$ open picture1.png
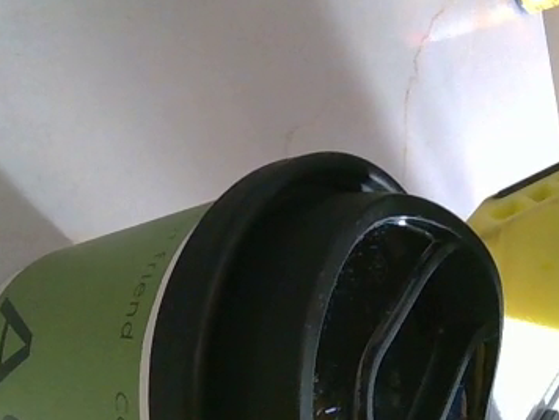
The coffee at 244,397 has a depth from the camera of 9.0 centimetres.
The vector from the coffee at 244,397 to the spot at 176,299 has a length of 1.9 centimetres.
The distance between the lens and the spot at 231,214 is 10.0 centimetres.
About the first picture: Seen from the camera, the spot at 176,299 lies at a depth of 9.6 centimetres.
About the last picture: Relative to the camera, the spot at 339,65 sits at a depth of 32.3 centimetres.
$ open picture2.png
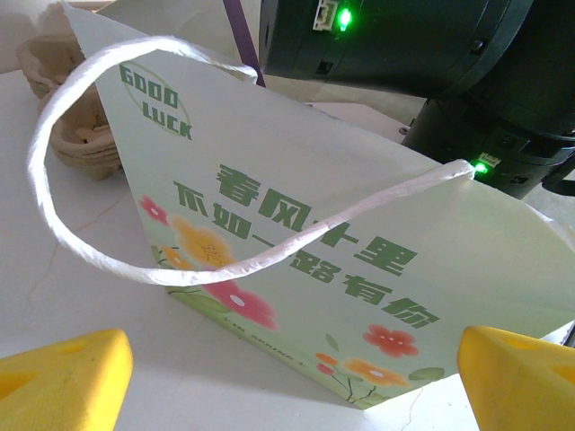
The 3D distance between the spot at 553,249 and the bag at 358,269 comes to 6.7 centimetres.
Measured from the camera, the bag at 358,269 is 14.7 centimetres away.
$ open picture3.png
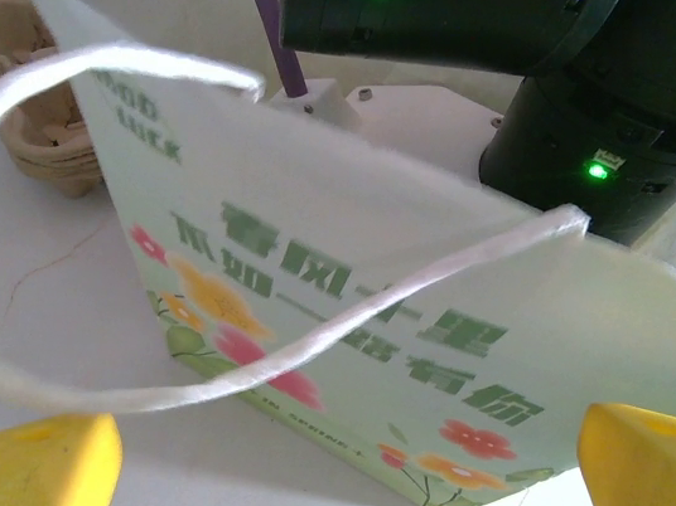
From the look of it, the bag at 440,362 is 15.7 centimetres from the camera.
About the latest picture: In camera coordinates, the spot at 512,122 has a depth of 14.9 centimetres.
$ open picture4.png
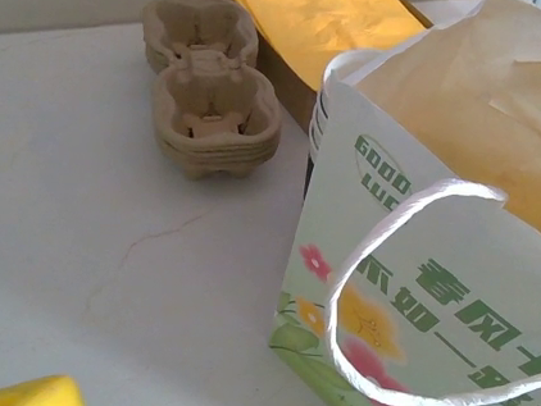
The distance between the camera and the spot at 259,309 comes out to 40.2 centimetres.
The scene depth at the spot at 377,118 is 16.9 centimetres.
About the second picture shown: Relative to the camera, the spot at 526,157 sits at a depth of 12.5 centimetres.
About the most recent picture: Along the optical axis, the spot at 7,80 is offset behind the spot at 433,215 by 35.0 centimetres.
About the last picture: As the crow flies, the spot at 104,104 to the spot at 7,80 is 9.6 centimetres.
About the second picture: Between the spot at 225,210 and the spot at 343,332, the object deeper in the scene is the spot at 343,332.
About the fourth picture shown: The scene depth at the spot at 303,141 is 52.4 centimetres.
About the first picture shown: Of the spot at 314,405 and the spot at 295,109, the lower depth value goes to the spot at 314,405.
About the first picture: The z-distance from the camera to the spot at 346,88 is 32.5 centimetres.
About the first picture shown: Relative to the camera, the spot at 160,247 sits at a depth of 11.6 centimetres.
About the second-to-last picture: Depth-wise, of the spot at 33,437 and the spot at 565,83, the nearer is the spot at 33,437.
